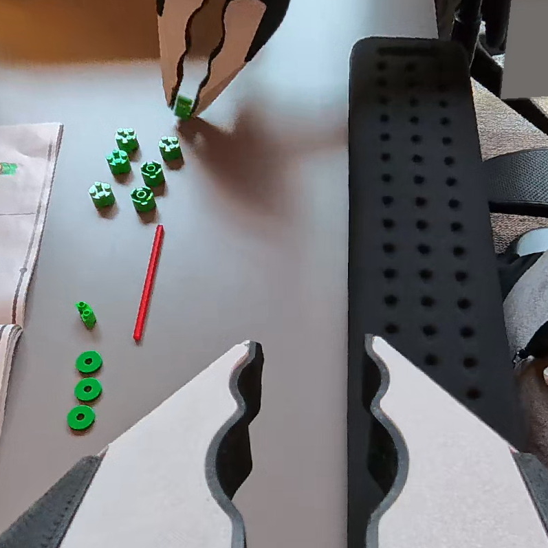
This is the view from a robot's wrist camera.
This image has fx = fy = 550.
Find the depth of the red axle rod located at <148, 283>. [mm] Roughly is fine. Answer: About 392 mm
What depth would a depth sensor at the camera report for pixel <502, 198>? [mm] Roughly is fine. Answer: About 569 mm
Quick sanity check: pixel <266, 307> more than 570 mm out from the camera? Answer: No
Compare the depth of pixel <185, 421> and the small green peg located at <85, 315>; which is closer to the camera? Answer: Pixel <185, 421>
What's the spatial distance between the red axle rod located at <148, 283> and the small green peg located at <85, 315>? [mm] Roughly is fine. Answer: About 47 mm
